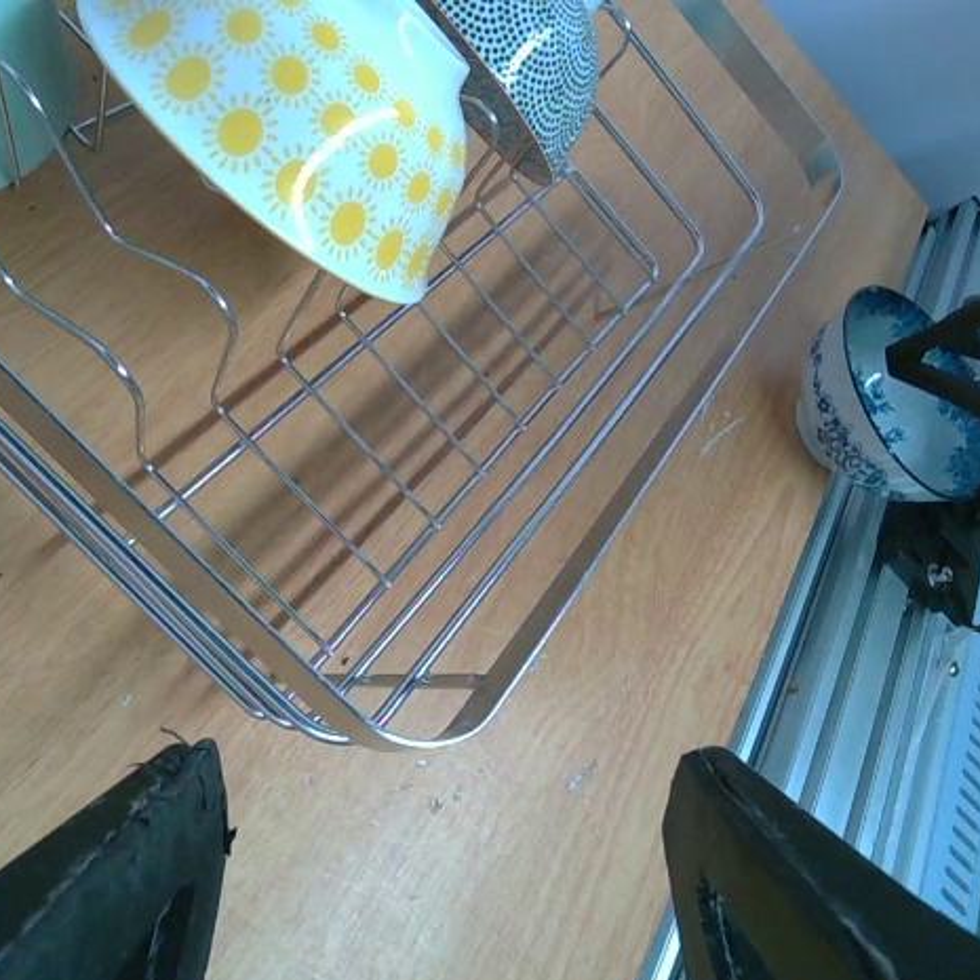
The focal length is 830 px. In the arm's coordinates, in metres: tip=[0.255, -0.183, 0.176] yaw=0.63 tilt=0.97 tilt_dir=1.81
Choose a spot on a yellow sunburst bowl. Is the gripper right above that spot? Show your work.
Yellow sunburst bowl: pixel (312, 110)
Going straight down, the gripper lands at: (152, 828)
Offset right in the image ≈ -0.010 m, ignoring height (the point only appears right of the landing spot because of the viewpoint)
Offset up in the image ≈ 0.157 m
Image right, in the arm's axes = (cos(yaw), sin(yaw)) = (cos(0.63), sin(0.63)) = (0.808, 0.589)
Image up, in the arm's axes = (-sin(yaw), cos(yaw)) = (-0.589, 0.808)
Move = offset right × image right + offset up × image up = -0.010 × (0.808, 0.589) + 0.157 × (-0.589, 0.808) = (-0.101, 0.121) m
Goal = tip + move = (0.255, -0.183) + (-0.101, 0.121) = (0.154, -0.062) m
Length of the move = √((-0.101)² + 0.121²) = 0.158 m
Lined up (within 0.02 m)? 0.158 ≥ 0.02, so no
